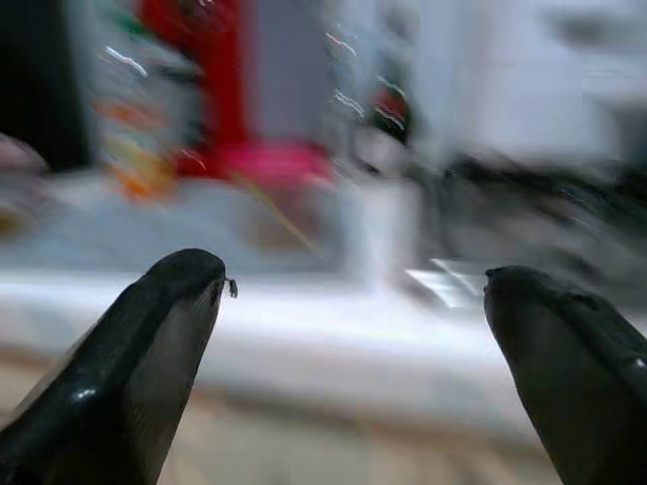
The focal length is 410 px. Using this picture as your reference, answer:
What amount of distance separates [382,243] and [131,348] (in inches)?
11.22

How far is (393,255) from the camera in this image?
30.7cm

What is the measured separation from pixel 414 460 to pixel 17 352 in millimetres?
267

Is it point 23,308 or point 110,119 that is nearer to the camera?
point 23,308

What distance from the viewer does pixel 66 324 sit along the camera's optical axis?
244 millimetres

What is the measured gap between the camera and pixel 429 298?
0.237 meters

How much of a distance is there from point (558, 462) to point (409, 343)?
129 millimetres

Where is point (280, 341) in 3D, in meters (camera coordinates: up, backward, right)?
(-0.054, -0.215, -0.024)

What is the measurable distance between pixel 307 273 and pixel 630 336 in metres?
0.217

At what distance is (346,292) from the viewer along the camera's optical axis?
0.825ft

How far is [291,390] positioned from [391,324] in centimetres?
7.1

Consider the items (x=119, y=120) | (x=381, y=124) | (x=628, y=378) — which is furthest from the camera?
(x=381, y=124)

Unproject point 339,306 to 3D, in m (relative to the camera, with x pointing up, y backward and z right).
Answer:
(-0.039, -0.234, 0.007)

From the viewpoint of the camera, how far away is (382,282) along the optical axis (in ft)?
0.863

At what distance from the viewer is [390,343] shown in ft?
0.677

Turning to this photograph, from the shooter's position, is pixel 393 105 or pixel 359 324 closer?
pixel 359 324

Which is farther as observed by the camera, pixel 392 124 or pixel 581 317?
pixel 392 124

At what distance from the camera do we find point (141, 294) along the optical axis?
7.0 cm

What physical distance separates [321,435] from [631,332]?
0.211 meters

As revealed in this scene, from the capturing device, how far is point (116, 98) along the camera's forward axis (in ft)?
1.343

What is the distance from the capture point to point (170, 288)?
2.89 inches

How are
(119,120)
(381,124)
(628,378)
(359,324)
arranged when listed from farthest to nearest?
1. (381,124)
2. (119,120)
3. (359,324)
4. (628,378)

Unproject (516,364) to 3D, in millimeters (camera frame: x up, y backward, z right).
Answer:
(-28, -90, 42)
